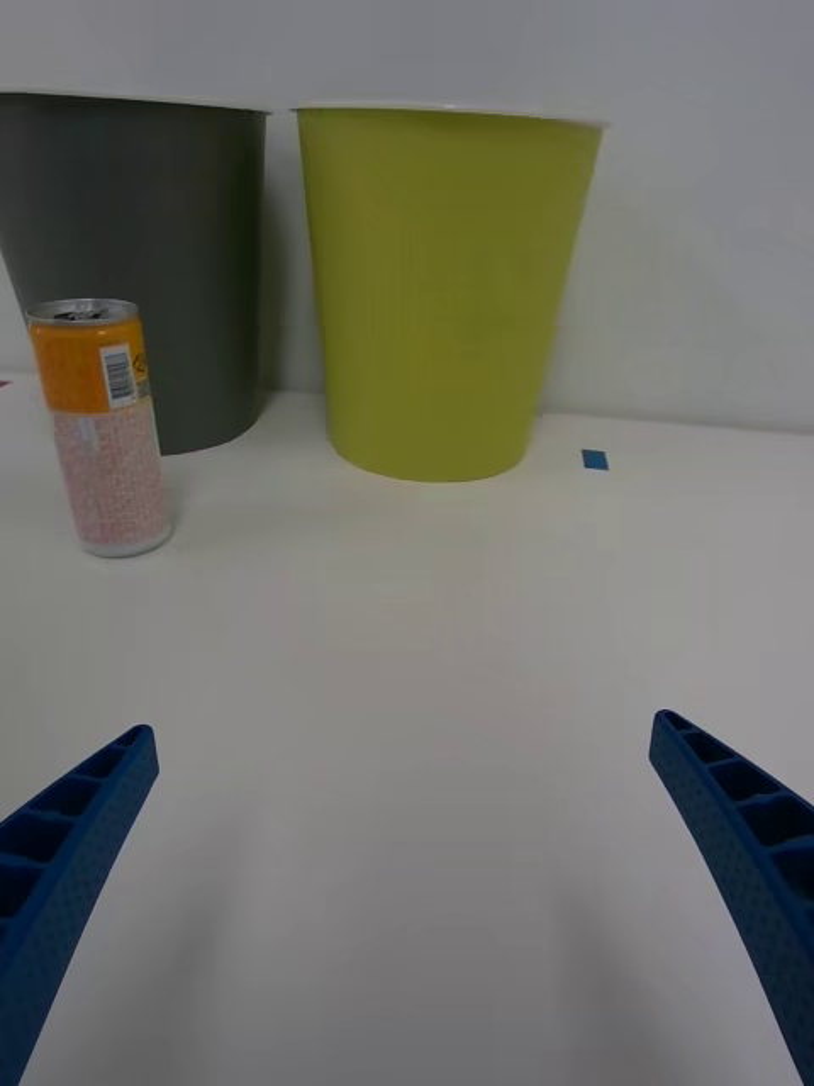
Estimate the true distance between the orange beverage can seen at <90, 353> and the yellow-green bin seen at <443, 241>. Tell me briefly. They're about 206 mm apart.
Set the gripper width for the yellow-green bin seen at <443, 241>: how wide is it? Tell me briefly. Around 163 mm, I'd say.
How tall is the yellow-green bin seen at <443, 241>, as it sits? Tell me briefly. It's 224 mm tall.
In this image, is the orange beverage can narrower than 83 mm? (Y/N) Y.
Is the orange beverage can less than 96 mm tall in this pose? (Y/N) N.
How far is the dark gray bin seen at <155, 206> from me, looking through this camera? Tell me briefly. I'd say 410 mm.
